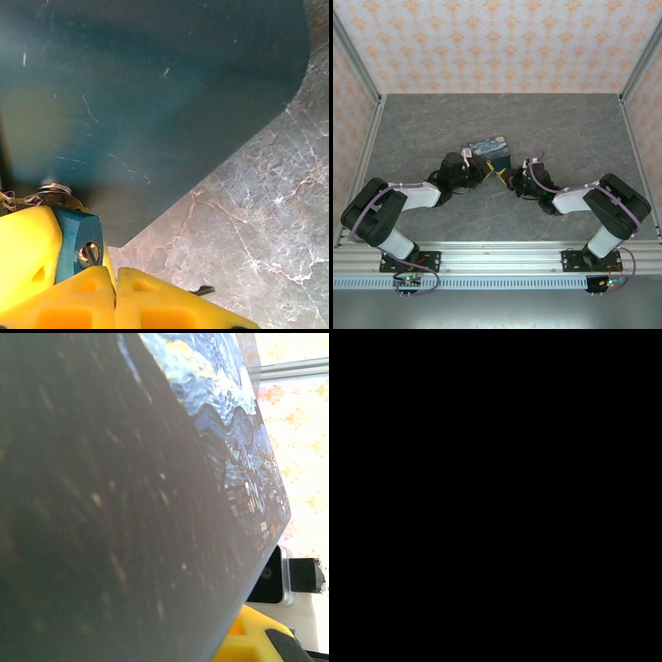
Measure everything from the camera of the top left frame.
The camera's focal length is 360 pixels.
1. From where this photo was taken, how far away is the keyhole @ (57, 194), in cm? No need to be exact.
11 centimeters
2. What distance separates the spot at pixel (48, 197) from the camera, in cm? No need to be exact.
11 centimeters
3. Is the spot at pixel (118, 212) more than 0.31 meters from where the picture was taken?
no
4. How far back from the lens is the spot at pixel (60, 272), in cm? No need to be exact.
11 centimeters
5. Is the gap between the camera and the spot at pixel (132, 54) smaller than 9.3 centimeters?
yes
